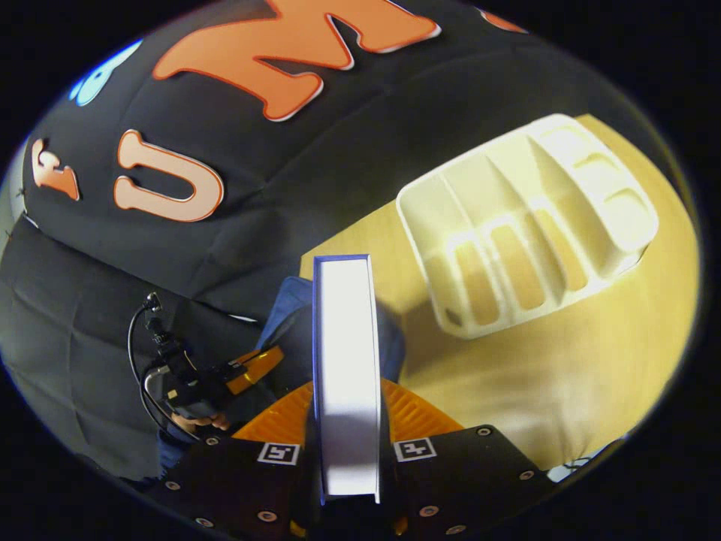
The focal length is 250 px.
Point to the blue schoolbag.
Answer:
(288, 319)

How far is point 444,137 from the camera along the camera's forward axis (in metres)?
0.40

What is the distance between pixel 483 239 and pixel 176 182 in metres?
0.65

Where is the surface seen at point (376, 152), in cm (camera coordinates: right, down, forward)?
(3.8, -26.9, 43.3)

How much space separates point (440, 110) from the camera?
0.33 meters

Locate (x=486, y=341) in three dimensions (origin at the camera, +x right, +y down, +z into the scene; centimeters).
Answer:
(22.4, 13.8, 36.5)

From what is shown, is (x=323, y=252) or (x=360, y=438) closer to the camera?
(x=360, y=438)

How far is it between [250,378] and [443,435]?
0.951 feet

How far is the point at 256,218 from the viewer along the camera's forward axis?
56.6 centimetres

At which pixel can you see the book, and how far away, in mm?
(345, 361), 117 mm

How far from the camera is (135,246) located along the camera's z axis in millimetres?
496

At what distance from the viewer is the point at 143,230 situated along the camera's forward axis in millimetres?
466

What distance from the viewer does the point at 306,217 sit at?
0.61 metres

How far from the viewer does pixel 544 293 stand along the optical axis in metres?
0.32

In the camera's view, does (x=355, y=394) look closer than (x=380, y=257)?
Yes

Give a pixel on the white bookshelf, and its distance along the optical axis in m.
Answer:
(531,218), 0.364 m

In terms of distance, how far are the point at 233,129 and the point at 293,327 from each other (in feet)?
1.31

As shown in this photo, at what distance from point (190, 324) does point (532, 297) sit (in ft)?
3.18

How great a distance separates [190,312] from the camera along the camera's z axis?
2.251 feet

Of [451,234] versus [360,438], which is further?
[451,234]
